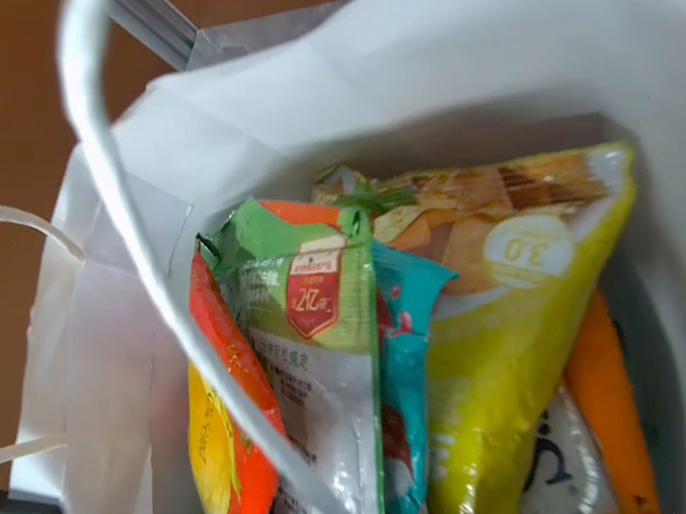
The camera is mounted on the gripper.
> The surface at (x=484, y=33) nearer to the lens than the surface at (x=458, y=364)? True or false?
true
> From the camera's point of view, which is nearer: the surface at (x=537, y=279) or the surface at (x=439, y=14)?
the surface at (x=439, y=14)
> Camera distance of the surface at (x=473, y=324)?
154 millimetres
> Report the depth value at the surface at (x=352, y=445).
137 millimetres
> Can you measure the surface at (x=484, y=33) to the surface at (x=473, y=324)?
72 millimetres
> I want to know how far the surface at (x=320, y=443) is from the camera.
141 millimetres
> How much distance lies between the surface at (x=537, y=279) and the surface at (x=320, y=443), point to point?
74 millimetres
